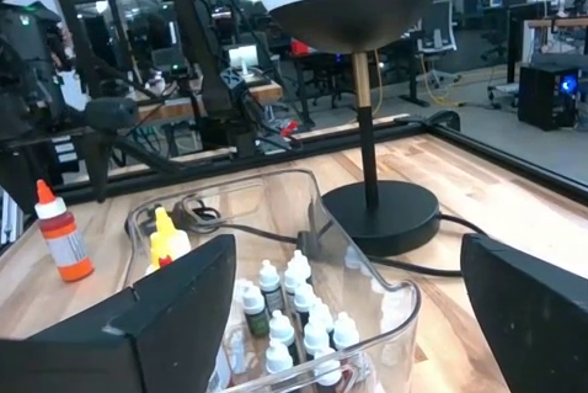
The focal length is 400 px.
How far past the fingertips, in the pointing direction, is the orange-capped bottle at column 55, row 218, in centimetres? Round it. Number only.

30

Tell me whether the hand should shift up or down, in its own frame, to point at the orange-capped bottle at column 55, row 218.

down

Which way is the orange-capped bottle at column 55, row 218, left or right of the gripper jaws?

left

